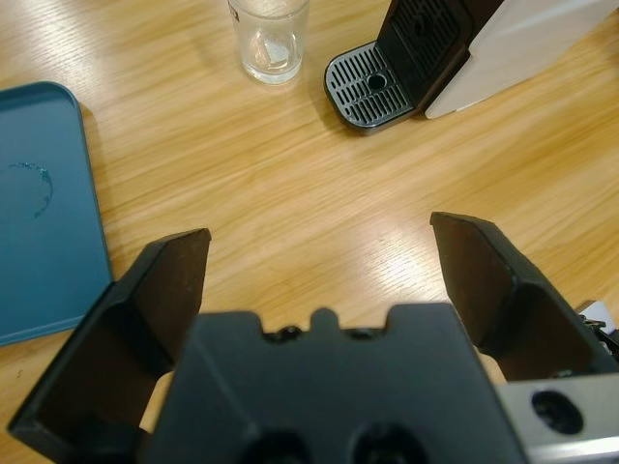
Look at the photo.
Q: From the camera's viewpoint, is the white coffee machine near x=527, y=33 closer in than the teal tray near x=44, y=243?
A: yep
